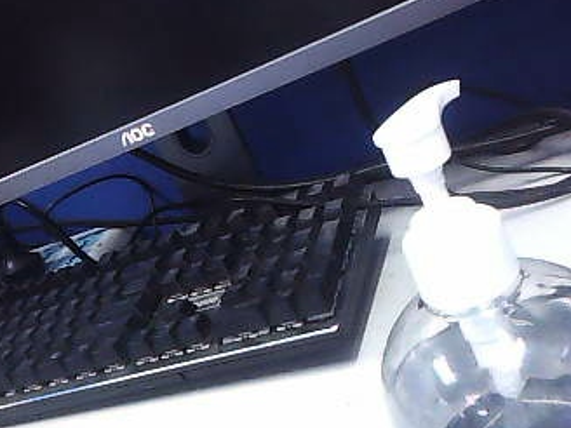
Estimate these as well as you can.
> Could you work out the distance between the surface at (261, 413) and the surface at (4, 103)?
~25.4 centimetres.
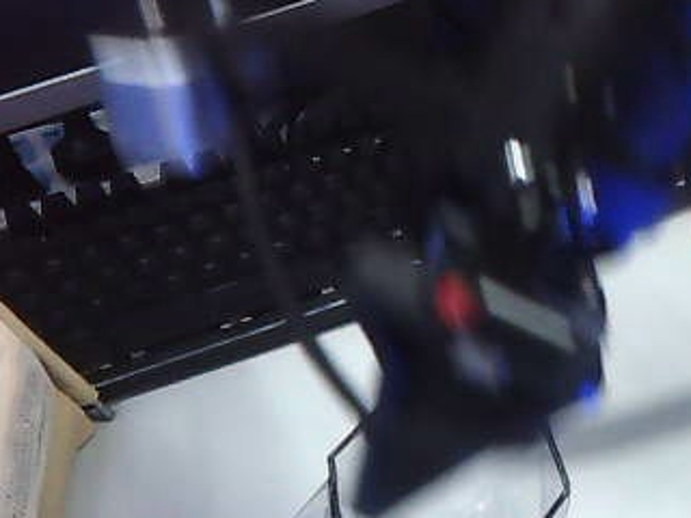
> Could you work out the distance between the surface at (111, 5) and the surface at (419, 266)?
~29.6 centimetres.
